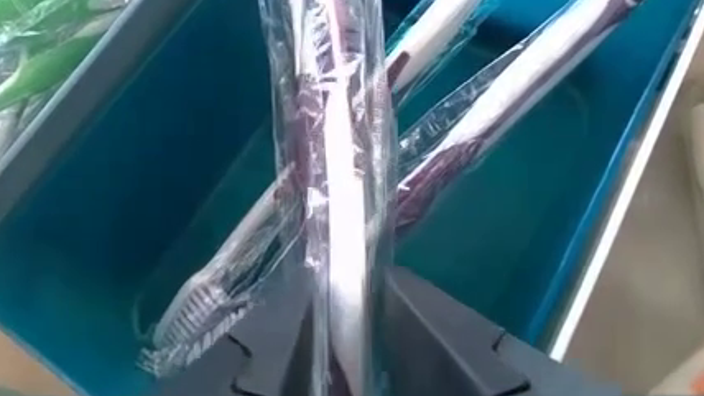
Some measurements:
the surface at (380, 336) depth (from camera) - 4.1 in.
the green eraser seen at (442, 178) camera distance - Not visible.
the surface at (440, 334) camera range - 2.9 in.
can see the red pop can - No.
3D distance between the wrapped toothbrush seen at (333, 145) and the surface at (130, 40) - 2.8 in.
